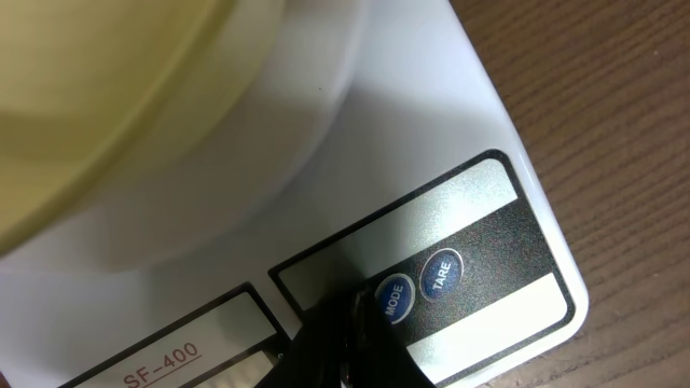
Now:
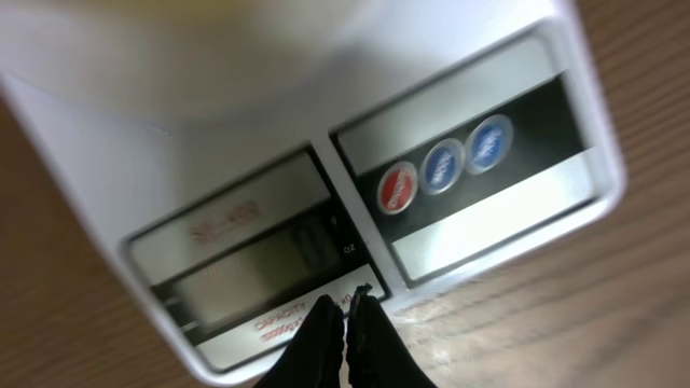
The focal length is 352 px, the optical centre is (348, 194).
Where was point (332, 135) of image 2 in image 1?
[272, 274]
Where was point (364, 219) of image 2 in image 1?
hidden
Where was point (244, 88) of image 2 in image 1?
[169, 236]
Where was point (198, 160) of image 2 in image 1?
[128, 304]
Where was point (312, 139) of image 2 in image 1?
[251, 280]
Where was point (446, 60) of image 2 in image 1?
[392, 191]
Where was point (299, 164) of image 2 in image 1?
[239, 303]
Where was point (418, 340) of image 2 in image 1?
out of view
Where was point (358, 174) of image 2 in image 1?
[304, 310]
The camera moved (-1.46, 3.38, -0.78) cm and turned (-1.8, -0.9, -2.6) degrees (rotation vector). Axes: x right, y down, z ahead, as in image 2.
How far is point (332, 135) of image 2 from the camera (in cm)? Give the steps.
In image 1: (272, 274)
Lens distortion: small
With the camera's turn undone = (272, 274) rotated by (1.8, 0.9, 2.6) degrees = (275, 259)
Shift in y = 259 − 135 = 124 px
Pixels from centre = 259 − 194 = 65 px
Depth = (focal length × move down − pixels from centre × move ahead) / shift = (352 × 3.38 − 65 × (-0.78)) / 124 = (1189.76 − (-50.7)) / 124 = 1240.46 / 124 = 10.0 cm
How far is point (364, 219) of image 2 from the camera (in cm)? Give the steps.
In image 1: hidden, so can't triangulate
Estimated depth ≈ 10.7 cm
